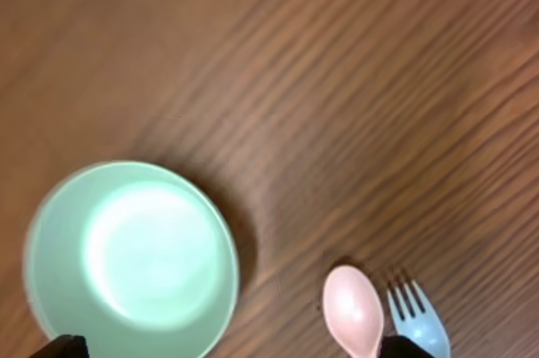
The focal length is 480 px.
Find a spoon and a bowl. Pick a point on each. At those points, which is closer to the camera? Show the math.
Spoon: pixel (354, 317), depth: about 27.4 cm
Bowl: pixel (129, 254), depth: about 30.8 cm
Compare the depths: 27.4 < 30.8
Closer: spoon
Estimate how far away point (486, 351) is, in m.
0.275
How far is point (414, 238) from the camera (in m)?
0.278
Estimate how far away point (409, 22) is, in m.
0.272
